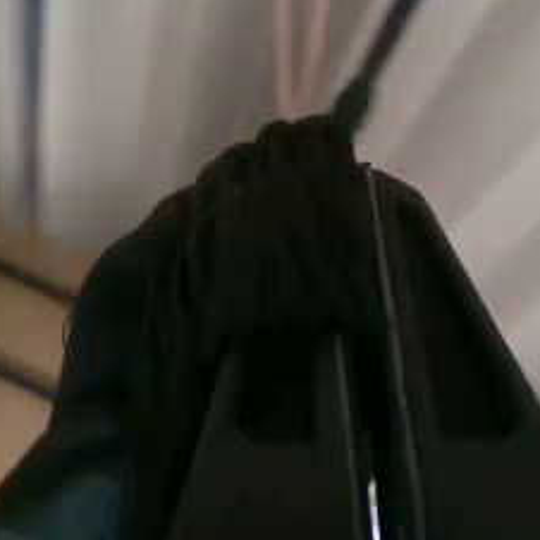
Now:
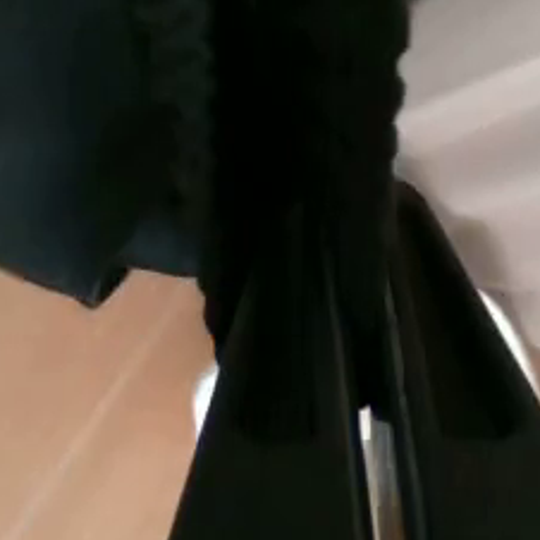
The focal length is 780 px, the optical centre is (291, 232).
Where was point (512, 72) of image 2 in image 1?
[464, 223]
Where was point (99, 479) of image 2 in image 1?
out of view
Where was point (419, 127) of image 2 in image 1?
hidden
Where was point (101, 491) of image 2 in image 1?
out of view
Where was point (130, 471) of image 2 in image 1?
out of view
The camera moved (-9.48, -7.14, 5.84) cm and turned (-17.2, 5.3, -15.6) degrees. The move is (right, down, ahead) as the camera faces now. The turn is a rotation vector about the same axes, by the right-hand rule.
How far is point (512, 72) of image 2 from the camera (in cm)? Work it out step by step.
Same point in image 1: (464, 223)
Lens distortion: small
Without the rotation = (464, 223) rotated by (17.2, -5.3, 15.6) degrees = (424, 25)
Parallax in x = 424 - 512 = -88 px
Pixels from centre = 424 - 291 = 133 px
Depth = (focal length * move right - pixels from centre * move ahead) / parallax = (780 * (-9.48) - 133 * 5.84) / (-88) = (-7394.4 - 776.72) / (-88) = -8171.12 / (-88) = 92.9 cm
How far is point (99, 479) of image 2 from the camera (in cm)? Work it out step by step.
Same point in image 1: out of view, so can't triangulate
Estimated depth: about 116.3 cm
